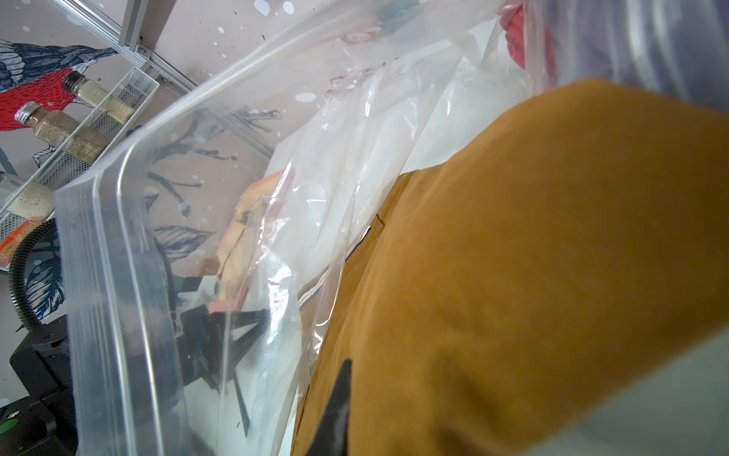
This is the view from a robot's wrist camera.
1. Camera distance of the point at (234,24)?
around 61.0 cm
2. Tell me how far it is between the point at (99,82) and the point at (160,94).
around 11.9 cm
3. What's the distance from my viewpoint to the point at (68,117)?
around 50.3 cm
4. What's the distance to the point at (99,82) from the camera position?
around 62.4 cm
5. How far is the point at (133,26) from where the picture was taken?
around 59.8 cm
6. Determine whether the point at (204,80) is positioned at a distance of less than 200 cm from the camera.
yes
